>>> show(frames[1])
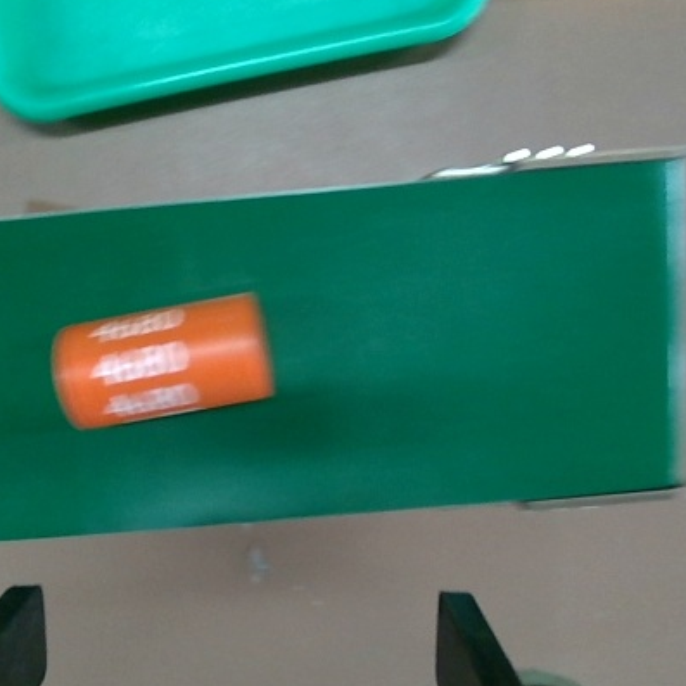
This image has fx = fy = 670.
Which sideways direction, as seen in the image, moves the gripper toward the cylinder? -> Left.
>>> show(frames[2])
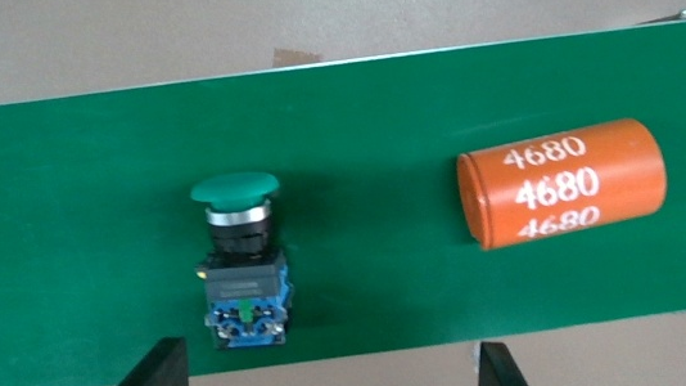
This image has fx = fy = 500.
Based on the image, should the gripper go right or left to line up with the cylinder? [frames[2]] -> Right.
